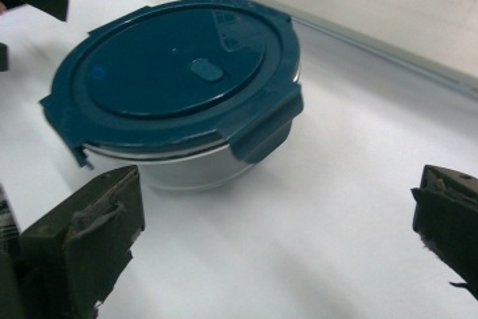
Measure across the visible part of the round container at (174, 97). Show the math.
Real size: about 13.8 cm
Edges: (51, 94), (300, 94)
Apparent size = 300 - 51 = 249 px
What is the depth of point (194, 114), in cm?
14.0
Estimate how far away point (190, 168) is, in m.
0.16
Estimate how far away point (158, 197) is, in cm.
19.6
